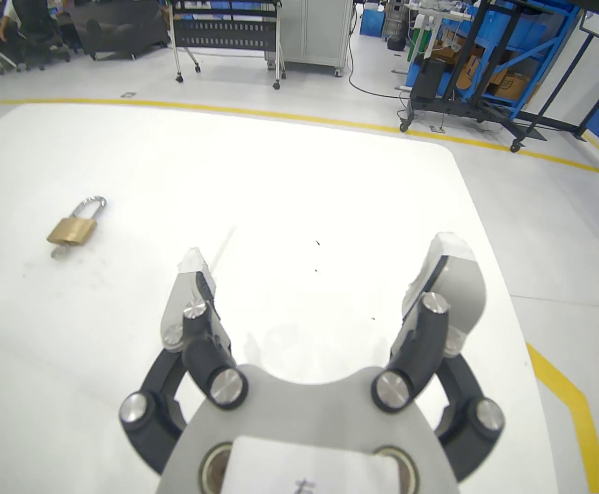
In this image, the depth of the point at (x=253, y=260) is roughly 9.8 inches.
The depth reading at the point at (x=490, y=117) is 77.4 inches.
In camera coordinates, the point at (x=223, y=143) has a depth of 15.2 inches.
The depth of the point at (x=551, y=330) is 35.5 inches.
